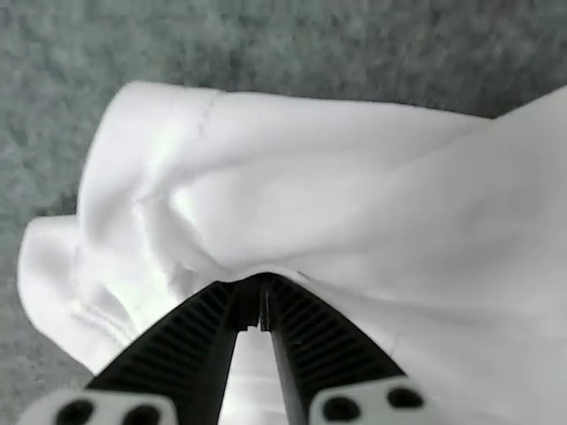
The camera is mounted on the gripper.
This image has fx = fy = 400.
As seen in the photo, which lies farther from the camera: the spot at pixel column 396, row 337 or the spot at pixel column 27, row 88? spot at pixel column 396, row 337
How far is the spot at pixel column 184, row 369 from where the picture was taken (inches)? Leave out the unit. 3.4
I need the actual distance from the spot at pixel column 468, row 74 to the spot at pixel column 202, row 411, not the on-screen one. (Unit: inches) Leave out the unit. 3.7
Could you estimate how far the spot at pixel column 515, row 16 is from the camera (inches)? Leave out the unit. 3.4
